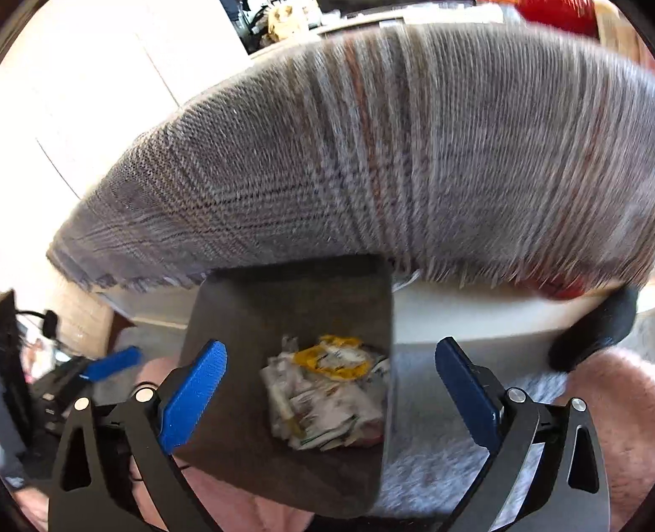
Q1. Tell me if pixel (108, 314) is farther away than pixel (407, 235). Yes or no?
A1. Yes

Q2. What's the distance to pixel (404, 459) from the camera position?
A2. Around 25.2 cm

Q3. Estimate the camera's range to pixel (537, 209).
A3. Around 9.9 cm

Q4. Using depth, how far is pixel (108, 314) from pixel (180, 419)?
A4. Around 85.0 cm

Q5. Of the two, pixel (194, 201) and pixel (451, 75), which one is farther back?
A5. Pixel (194, 201)

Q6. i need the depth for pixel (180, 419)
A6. Around 6.4 cm

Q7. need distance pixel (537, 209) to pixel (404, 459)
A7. Around 31.4 cm

